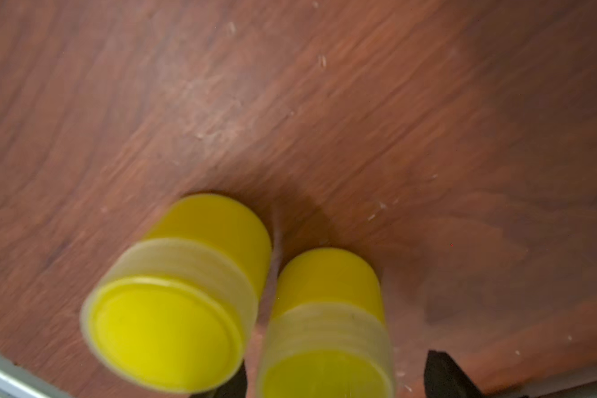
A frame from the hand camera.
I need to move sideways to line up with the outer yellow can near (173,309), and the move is 0.035 m to the left.
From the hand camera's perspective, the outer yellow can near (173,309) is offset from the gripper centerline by 0.041 m up.
